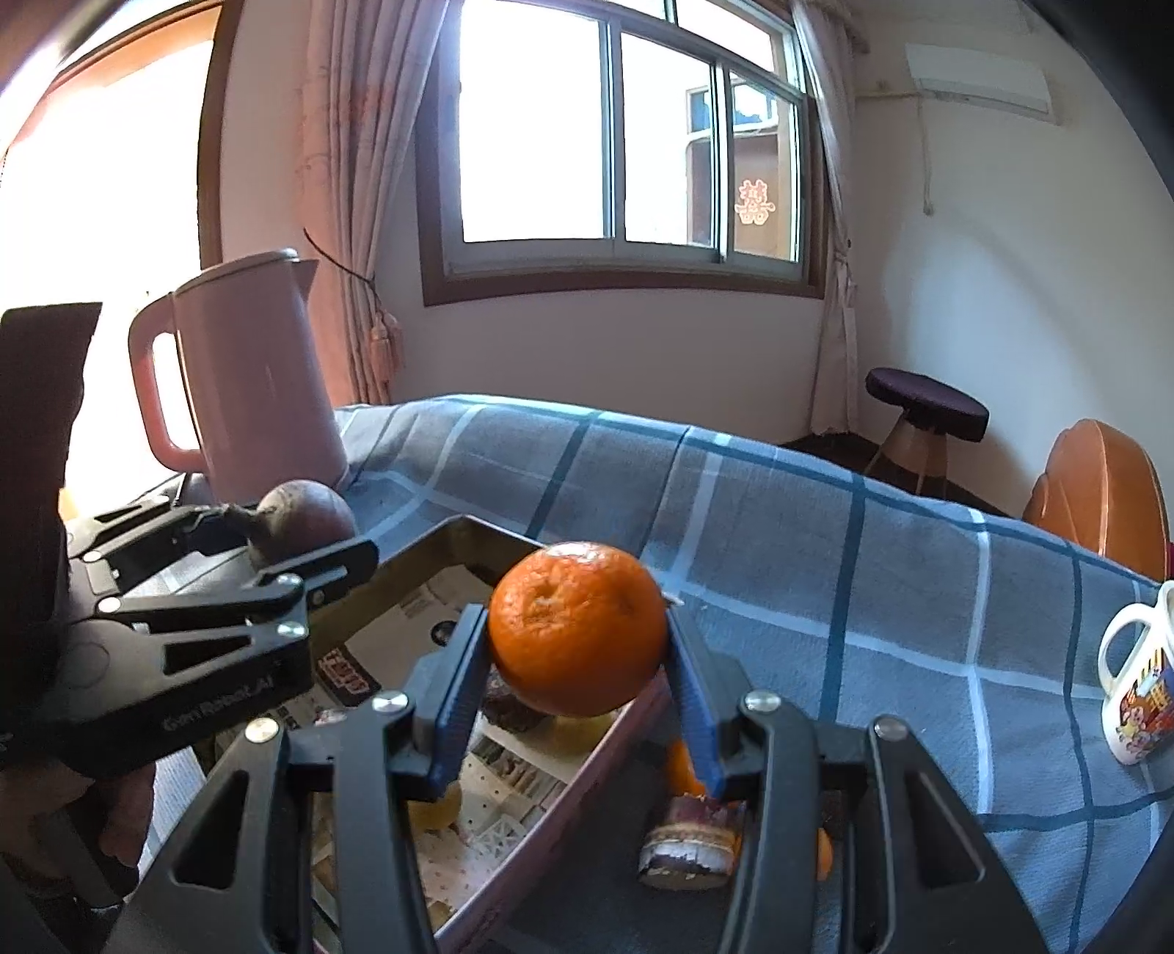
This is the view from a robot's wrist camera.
the orange near [577, 617] width (real): 1.7 in.
closest between the blue checked cloth near [858, 597] and the pink jug near [258, 402]: The blue checked cloth.
range the orange near [577, 617] to the pink jug near [258, 402]: 13.1 in.
